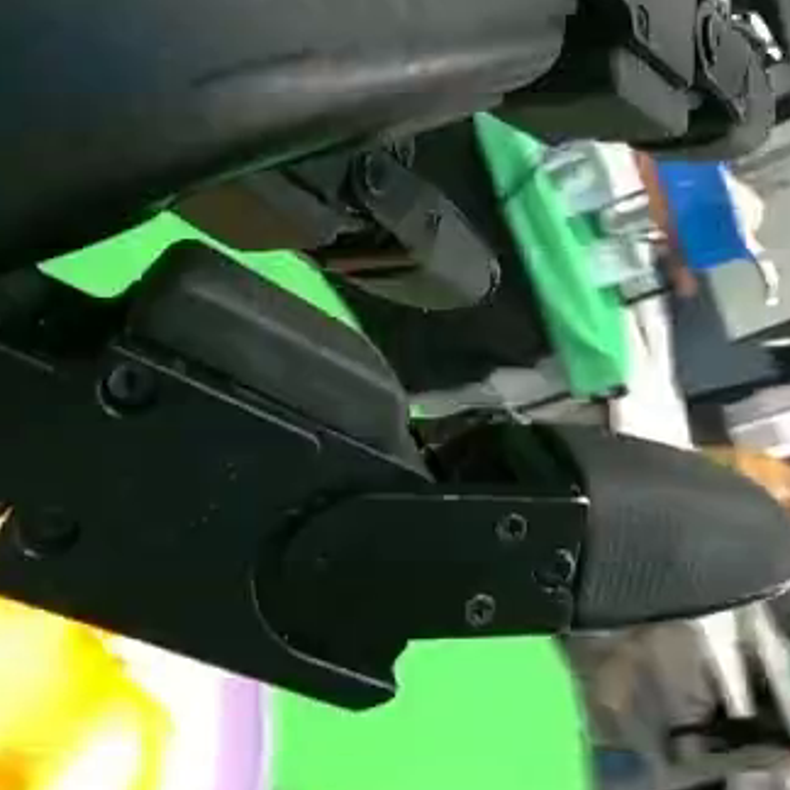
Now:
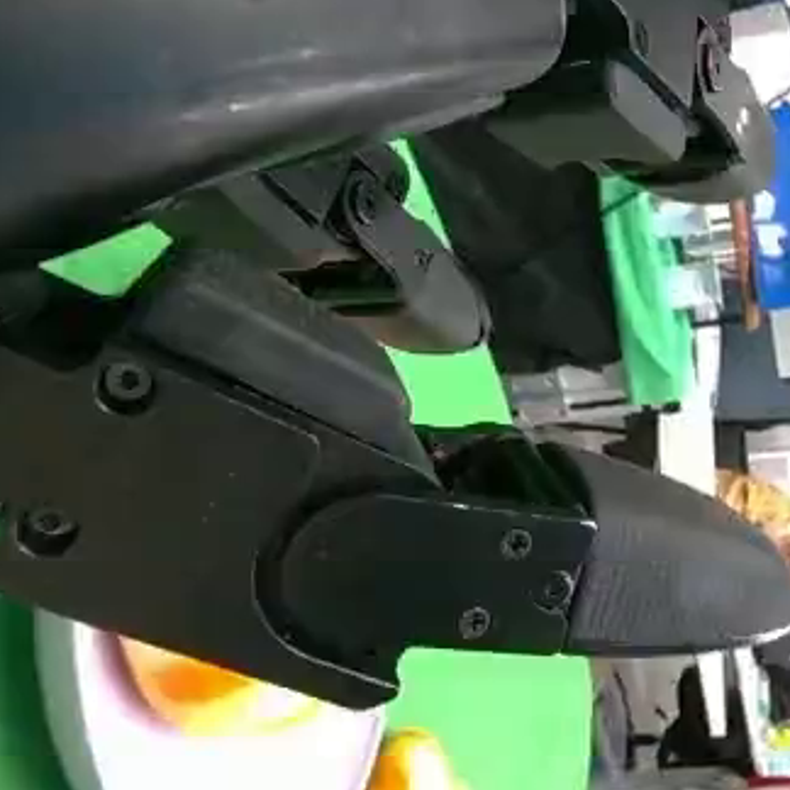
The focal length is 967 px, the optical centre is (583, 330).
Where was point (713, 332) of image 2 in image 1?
[654, 305]
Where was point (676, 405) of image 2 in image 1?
[623, 388]
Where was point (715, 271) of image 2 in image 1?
[636, 241]
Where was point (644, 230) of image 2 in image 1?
[550, 211]
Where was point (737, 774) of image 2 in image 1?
[778, 747]
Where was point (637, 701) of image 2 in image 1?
[669, 692]
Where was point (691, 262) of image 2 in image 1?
[611, 235]
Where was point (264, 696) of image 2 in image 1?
out of view
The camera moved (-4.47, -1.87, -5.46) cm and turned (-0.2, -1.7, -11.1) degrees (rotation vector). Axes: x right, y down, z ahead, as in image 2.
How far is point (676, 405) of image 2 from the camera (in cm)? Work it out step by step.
Match in image 1: (623, 388)
Lens distortion: small
Corrected for the turn = (623, 388) rotated by (0.2, 1.7, 11.1) degrees = (640, 394)
Disparity in x = 640 - 676 = -36 px
Pixels from centre = 640 - 583 = 57 px
Depth = (focal length * move right - pixels from centre * move ahead) / disparity = (967 * (-4.47) - 57 * (-5.46)) / (-36) = (-4322.49 - (-311.22)) / (-36) = -4011.27 / (-36) = 111.4 cm
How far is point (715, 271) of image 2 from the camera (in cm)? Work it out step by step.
Match in image 1: (636, 241)
Lens distortion: small
Corrected for the turn = (636, 241) rotated by (0.2, 1.7, 11.1) degrees = (681, 252)
Disparity in x = 681 - 715 = -34 px
Pixels from centre = 681 - 583 = 98 px
Depth = (focal length * move right - pixels from centre * move ahead) / disparity = (967 * (-4.47) - 98 * (-5.46)) / (-34) = (-4322.49 - (-535.08)) / (-34) = -3787.41 / (-34) = 111.4 cm
